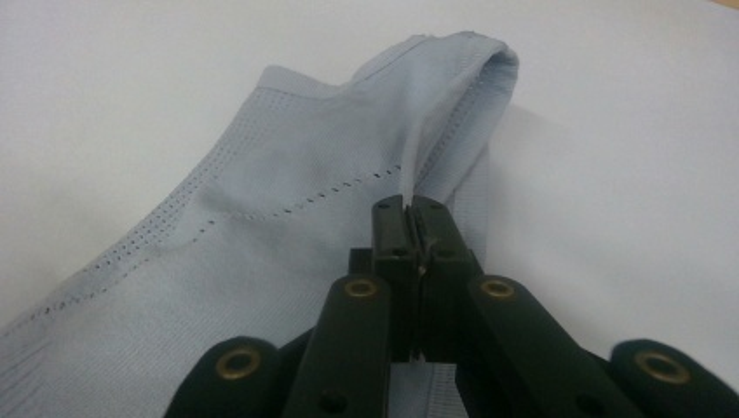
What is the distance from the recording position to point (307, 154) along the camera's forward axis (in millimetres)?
178

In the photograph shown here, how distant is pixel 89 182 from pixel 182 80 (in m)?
0.073

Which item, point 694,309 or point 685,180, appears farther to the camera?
point 685,180

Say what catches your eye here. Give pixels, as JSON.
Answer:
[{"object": "cloth", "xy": [410, 187]}]

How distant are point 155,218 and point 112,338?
0.183 feet

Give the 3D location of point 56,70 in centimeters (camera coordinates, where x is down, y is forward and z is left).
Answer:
(-8.0, 21.8, 18.1)

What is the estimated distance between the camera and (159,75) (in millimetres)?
215

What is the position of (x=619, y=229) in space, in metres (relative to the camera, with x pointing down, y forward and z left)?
(0.010, 0.176, -0.117)

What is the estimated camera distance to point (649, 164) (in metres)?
0.188

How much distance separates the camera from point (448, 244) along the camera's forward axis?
86 mm

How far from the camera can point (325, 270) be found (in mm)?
158

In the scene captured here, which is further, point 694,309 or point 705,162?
point 705,162

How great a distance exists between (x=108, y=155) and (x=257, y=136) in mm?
80

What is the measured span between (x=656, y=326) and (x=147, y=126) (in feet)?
0.861

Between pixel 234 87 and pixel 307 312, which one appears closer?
pixel 307 312

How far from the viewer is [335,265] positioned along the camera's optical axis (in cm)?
15.8

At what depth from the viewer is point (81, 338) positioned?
14.4 cm

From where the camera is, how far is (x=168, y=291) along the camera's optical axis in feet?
0.510
